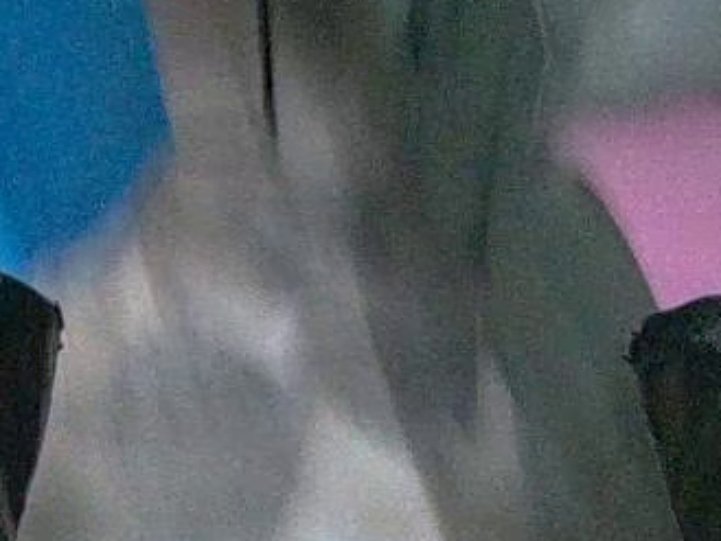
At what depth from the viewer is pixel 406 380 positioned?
37.77 inches

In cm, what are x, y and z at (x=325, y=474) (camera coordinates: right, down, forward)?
(-3.5, 20.4, 88.0)

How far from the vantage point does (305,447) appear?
2.951ft

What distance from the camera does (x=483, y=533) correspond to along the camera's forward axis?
84.6 cm

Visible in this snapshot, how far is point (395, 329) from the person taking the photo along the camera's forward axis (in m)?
1.01

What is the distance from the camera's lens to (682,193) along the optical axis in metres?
0.52

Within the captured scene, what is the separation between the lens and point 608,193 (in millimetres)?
535

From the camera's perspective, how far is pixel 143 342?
0.99 metres

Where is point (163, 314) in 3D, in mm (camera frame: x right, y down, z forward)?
(-233, 52, 1024)

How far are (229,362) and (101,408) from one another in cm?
14.8

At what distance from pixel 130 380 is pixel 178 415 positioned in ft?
0.25

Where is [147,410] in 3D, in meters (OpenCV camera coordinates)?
(-0.228, 0.151, 0.926)

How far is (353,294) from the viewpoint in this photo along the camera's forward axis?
1.05 meters

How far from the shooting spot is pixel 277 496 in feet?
2.83

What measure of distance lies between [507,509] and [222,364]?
1.105 feet
